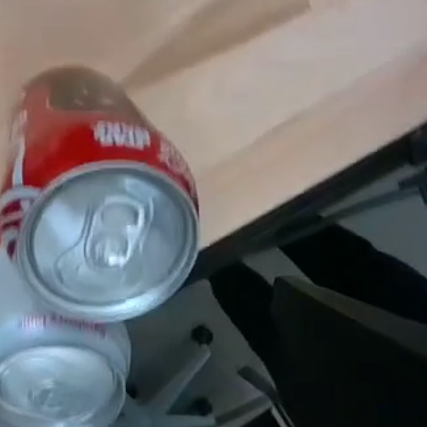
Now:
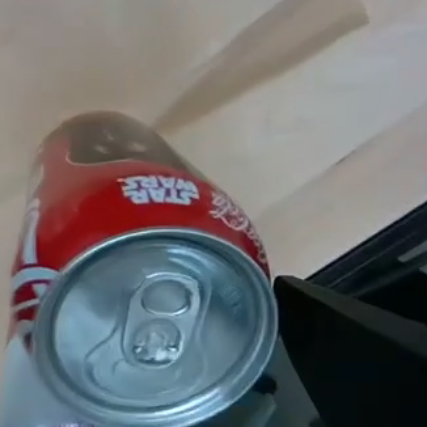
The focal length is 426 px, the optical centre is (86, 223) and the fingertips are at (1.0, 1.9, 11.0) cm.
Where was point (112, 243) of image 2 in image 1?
[82, 173]
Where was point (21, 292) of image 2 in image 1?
[8, 208]
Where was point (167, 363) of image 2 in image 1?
[116, 268]
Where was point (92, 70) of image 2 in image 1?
[67, 27]
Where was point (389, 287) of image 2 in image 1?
[306, 238]
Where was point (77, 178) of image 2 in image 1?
[56, 121]
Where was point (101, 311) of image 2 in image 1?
[70, 224]
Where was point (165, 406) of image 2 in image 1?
[113, 301]
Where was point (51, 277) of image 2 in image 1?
[34, 196]
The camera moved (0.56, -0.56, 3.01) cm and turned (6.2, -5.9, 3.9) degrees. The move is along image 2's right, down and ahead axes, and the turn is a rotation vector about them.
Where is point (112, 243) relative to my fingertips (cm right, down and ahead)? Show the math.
Match in image 1: (82, 173)
Lens distortion: small
Without the rotation = (82, 173) rotated by (-6.2, 5.9, -3.9) degrees = (124, 218)
Shift in y = 218 - 243 = -25 px
Pixels from centre = 218 - 223 = -5 px
Depth = (focal length * move down - pixels from centre * move ahead) / shift = (426 * (-0.56) - (-5) * 3.01) / (-25) = (-238.56 - (-15.05)) / (-25) = -223.51 / (-25) = 8.9 cm
Right of the camera = (x - centre x) * depth / focal length = (112 - 86) * 8.9 / 426 = 0.5 cm
Down from the camera = (y - centre y) * depth / focal length = (243 - 223) * 8.9 / 426 = 0.4 cm
Offset = (right, down, depth) - fingertips = (0.5, 0.4, 8.9) - (1.0, 1.9, 11.0) = (-0.5, -1.5, -2.1) cm
Would closing now pinch that exact spot? no
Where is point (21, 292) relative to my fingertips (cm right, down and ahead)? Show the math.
Match in image 1: (8, 208)
Lens distortion: small
Without the rotation = (8, 208) rotated by (-6.2, 5.9, -3.9) degrees = (53, 258)
Shift in y = 258 - 292 = -34 px
Pixels from centre = 258 - 223 = 35 px
Depth = (focal length * move down - pixels from centre * move ahead) / shift = (426 * (-0.56) - 35 * 3.01) / (-34) = (-238.56 - 105.35) / (-34) = -343.91 / (-34) = 10.1 cm
Right of the camera = (x - centre x) * depth / focal length = (21 - 86) * 10.1 / 426 = -1.5 cm
Down from the camera = (y - centre y) * depth / focal length = (292 - 223) * 10.1 / 426 = 1.6 cm
Offset = (right, down, depth) - fingertips = (-1.5, 1.6, 10.1) - (1.0, 1.9, 11.0) = (-2.5, -0.3, -0.9) cm
Would closing now pinch that exact spot? maybe
